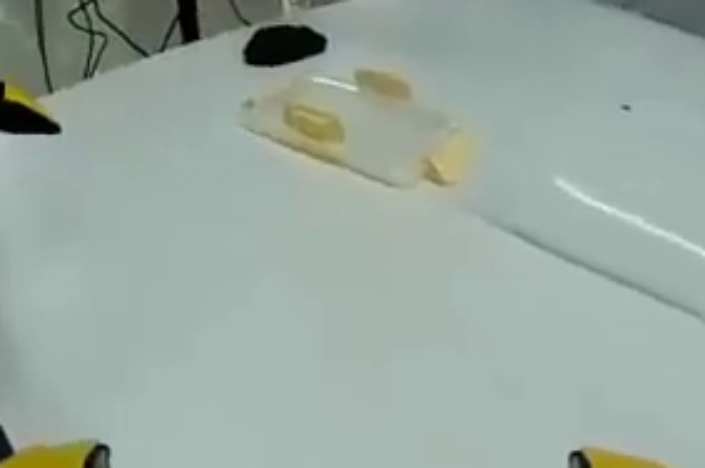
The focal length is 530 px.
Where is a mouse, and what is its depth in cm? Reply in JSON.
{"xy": [282, 46], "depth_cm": 58.2}
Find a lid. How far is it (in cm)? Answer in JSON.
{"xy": [604, 237], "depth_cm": 31.7}
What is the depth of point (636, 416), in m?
0.205
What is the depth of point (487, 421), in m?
0.213
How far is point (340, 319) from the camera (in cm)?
26.7
